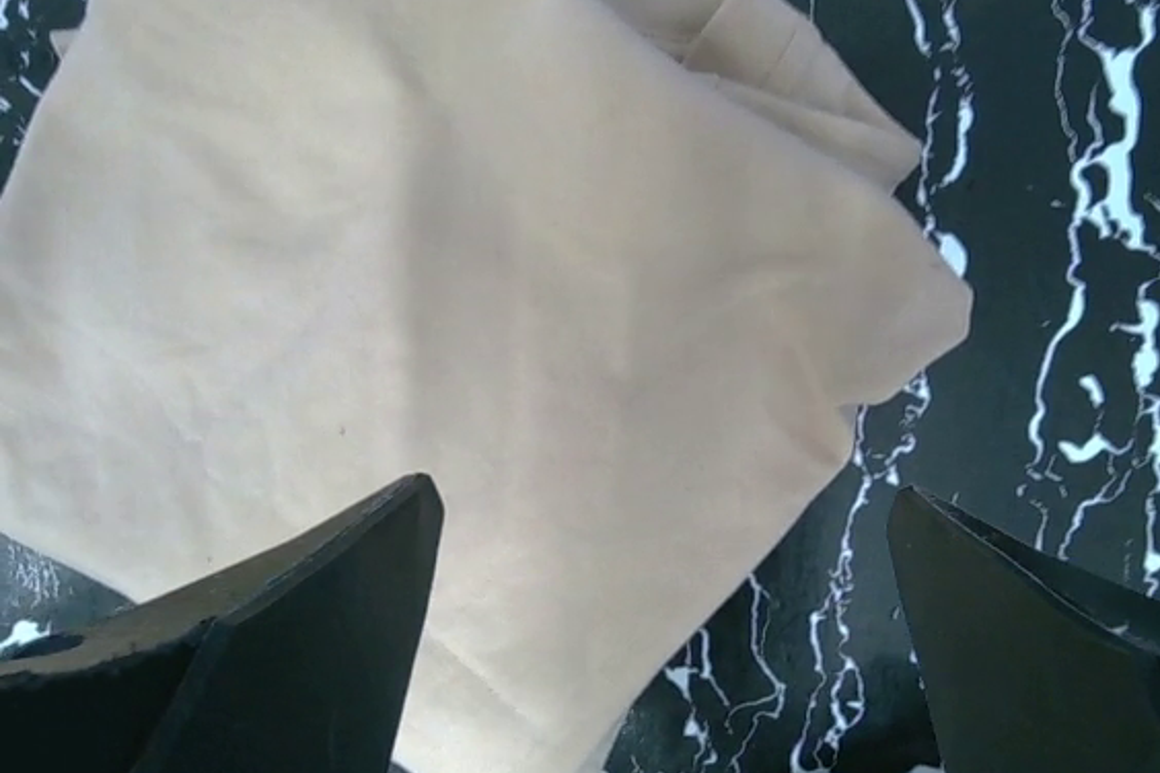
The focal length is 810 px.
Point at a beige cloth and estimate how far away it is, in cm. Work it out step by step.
Position in the image: (486, 202)
Endpoints: (70, 52), (801, 508)
Size in the image = √((801 - 70)² + (508 - 52)²) = 862 px
Physical size ≈ 22.0 cm
Depth = focal length × physical size / size in the image = 810 × 22.0 / 862 = 20.7 cm
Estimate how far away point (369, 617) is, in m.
0.116
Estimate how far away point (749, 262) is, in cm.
21.0
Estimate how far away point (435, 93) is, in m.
0.217
